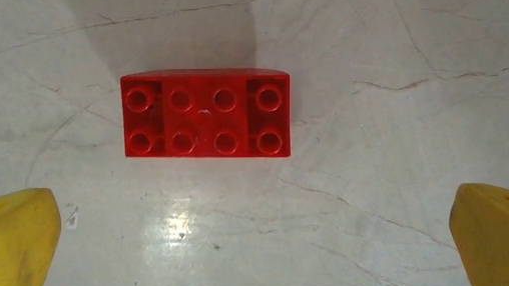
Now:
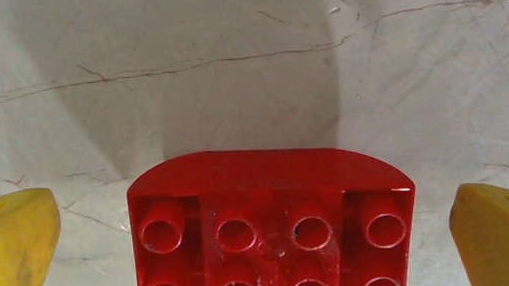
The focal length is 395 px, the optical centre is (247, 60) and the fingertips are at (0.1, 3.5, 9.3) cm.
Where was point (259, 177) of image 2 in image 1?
[199, 74]
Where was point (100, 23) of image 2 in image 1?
out of view
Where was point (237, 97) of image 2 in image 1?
[192, 34]
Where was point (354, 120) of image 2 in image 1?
[265, 49]
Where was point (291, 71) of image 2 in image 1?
[224, 17]
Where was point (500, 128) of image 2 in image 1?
[361, 56]
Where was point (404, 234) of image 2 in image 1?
[280, 102]
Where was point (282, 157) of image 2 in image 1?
[218, 70]
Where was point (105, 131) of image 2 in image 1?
[112, 56]
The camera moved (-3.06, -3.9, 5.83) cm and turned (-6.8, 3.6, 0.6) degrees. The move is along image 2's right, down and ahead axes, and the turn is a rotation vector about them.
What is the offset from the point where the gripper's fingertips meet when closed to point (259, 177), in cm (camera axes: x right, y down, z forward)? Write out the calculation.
Match in image 1: (199, 74)
Lens distortion: small
Without the rotation = (199, 74) rotated by (6.8, -3.6, -0.6) degrees = (173, 28)
Disparity in y = 28 - 177 = -149 px
Pixels from centre = 28 - 60 = -32 px
Depth = (focal length · move down - pixels from centre · move ahead) / disparity = (395 · (-3.9) - (-32) · 5.83) / (-149) = (-1540.5 - (-186.56)) / (-149) = -1353.94 / (-149) = 9.1 cm
Right of the camera = (x - centre x) · depth / focal length = (259 - 247) · 9.1 / 395 = 0.3 cm
Down from the camera = (y - centre y) · depth / focal length = (177 - 60) · 9.1 / 395 = 2.7 cm
Offset = (right, down, depth) - fingertips = (0.3, 2.7, 9.1) - (0.1, 3.5, 9.3) = (0.2, -0.8, -0.2) cm
Would the fingertips close on that exact spot? yes
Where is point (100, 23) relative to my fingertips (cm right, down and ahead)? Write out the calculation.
Match in image 1: out of view, so can't triangulate
Depth by eye ≈ 9.6 cm
Right of the camera = (x - centre x) · depth / focal length = (100 - 247) · 9.6 / 395 = -3.6 cm
Down from the camera = (y - centre y) · depth / focal length = (23 - 60) · 9.6 / 395 = -0.9 cm
Offset = (right, down, depth) - fingertips = (-3.6, -0.9, 9.6) - (0.1, 3.5, 9.3) = (-3.7, -4.4, 0.3) cm
Would the fingertips close on that exact spot? no
